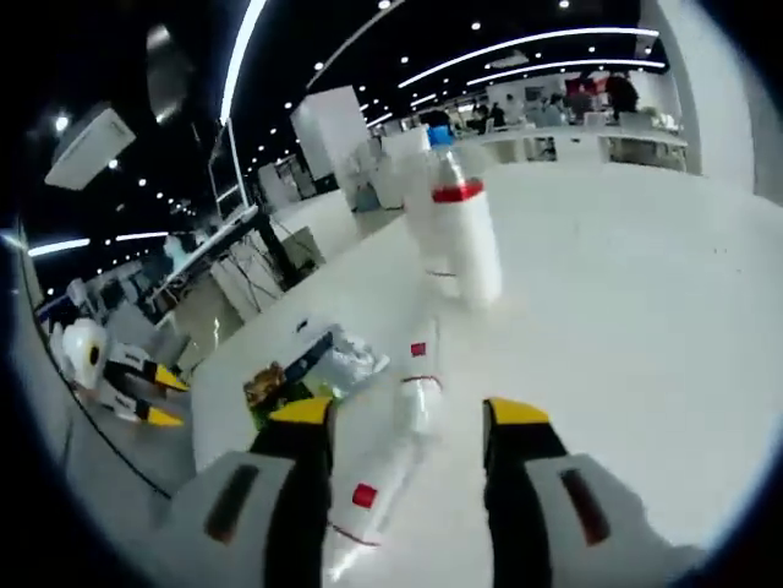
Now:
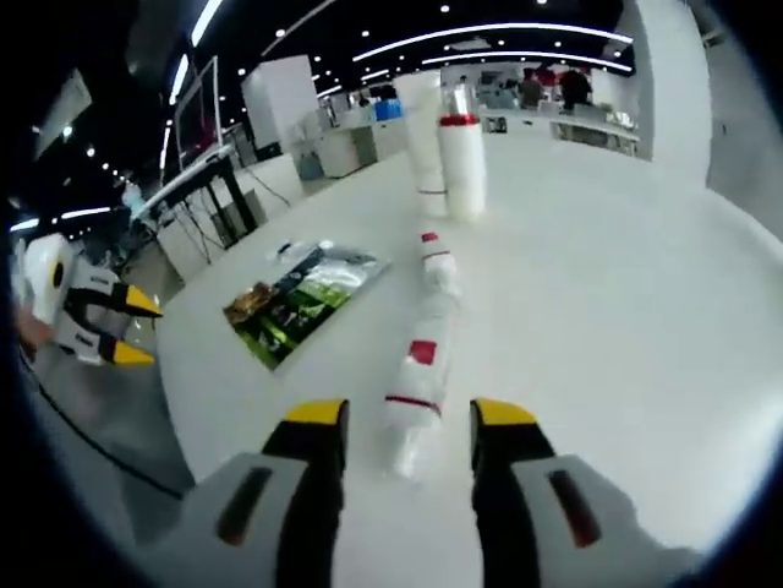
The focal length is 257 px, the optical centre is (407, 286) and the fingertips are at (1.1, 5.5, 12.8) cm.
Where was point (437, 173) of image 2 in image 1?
[442, 255]
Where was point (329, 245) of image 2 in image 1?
[338, 332]
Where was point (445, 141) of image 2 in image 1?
[447, 220]
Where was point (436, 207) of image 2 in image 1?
[448, 287]
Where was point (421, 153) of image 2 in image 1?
[422, 235]
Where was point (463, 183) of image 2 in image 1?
[471, 264]
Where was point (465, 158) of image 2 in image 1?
[471, 236]
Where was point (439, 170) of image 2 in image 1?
[444, 253]
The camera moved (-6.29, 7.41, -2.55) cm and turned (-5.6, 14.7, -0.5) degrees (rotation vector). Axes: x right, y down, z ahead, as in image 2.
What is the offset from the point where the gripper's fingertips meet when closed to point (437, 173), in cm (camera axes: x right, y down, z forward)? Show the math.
In image 1: (442, 255)
Lens distortion: small
Without the rotation = (442, 255) rotated by (5.6, -14.7, 0.5) degrees = (376, 229)
Disparity in x = 376 - 437 = -61 px
Pixels from centre = 376 - 407 = -31 px
Depth = (focal length * move right - pixels from centre * move ahead) / disparity = (257 * (-6.29) - (-31) * (-2.55)) / (-61) = (-1616.53 - 79.05) / (-61) = -1695.58 / (-61) = 27.8 cm
Right of the camera ≈ 3.5 cm
Down from the camera ≈ -13.3 cm
Offset = (right, down, depth) - fingertips = (3.5, -13.3, 27.8) - (1.1, 5.5, 12.8) = (2.4, -18.8, 15.0) cm
Between the fingers? no
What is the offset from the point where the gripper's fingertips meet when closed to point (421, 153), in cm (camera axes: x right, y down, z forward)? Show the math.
In image 1: (422, 235)
Lens distortion: small
Without the rotation = (422, 235) rotated by (5.6, -14.7, 0.5) degrees = (355, 207)
Disparity in x = 355 - 421 = -66 px
Pixels from centre = 355 - 407 = -52 px
Depth = (focal length * move right - pixels from centre * move ahead) / disparity = (257 * (-6.29) - (-52) * (-2.55)) / (-66) = (-1616.53 - 132.6) / (-66) = -1749.13 / (-66) = 26.5 cm
Right of the camera ≈ 1.6 cm
Down from the camera ≈ -15.2 cm
Offset = (right, down, depth) - fingertips = (1.6, -15.2, 26.5) - (1.1, 5.5, 12.8) = (0.5, -20.7, 13.7) cm
Between the fingers? no
